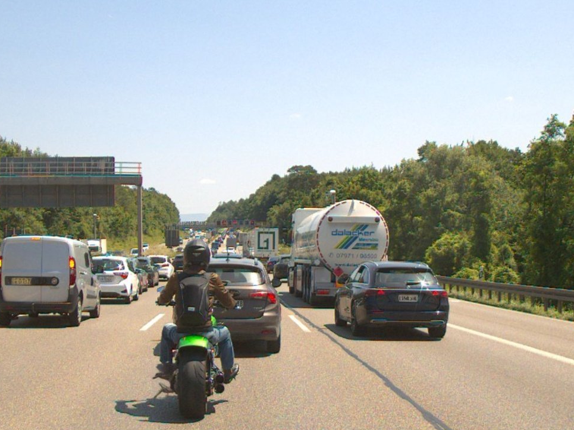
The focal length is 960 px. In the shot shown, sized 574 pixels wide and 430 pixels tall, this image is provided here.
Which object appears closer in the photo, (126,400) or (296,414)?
(296,414)

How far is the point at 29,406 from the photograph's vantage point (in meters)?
9.51

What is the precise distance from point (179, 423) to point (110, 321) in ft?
46.5

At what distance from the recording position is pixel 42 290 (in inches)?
790

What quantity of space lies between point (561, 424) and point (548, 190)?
54.3 meters

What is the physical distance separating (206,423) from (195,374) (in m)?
0.46

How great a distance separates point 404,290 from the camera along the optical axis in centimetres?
1847

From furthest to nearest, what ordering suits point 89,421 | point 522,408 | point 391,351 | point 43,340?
point 43,340, point 391,351, point 522,408, point 89,421

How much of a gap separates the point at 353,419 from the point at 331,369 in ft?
13.3

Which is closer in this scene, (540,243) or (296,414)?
(296,414)

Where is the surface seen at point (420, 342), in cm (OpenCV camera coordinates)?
(248, 227, 1789)

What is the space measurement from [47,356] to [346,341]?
5854 millimetres

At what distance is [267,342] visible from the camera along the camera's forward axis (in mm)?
15450

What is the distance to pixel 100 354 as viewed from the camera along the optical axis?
1470cm

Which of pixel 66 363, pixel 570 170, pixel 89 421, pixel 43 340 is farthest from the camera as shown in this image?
pixel 570 170

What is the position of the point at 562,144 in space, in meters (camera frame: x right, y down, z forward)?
(15.11, -3.66, 53.51)

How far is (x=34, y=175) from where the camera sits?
78635mm

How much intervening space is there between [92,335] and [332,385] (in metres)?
7.86

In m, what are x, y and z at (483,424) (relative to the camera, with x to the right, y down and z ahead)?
(1.82, 1.86, 8.92)

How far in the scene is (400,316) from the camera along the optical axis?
18308 mm

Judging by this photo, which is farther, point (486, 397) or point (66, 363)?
point (66, 363)

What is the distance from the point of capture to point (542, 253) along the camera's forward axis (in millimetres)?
61843

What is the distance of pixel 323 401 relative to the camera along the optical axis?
33.3ft
